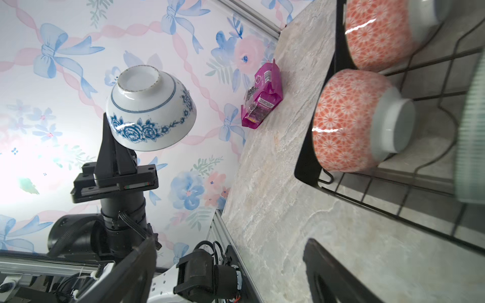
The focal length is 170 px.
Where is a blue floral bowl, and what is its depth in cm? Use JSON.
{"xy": [150, 106], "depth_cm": 19.4}
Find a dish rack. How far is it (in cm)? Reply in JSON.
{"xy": [421, 184], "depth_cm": 17.8}
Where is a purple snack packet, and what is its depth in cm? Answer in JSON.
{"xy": [263, 97], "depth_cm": 49.3}
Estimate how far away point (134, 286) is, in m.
0.07
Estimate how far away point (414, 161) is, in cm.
19.0
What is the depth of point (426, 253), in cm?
16.5
